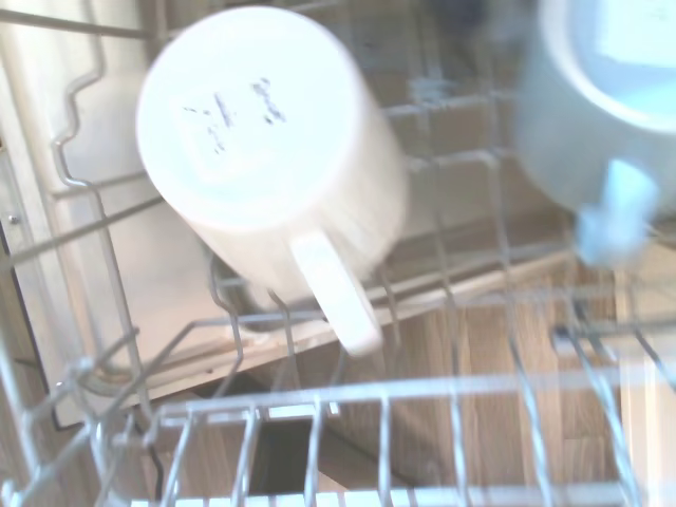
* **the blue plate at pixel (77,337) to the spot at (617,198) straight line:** No blue plate in this image.
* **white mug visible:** 1.
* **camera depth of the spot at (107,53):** 418 millimetres.
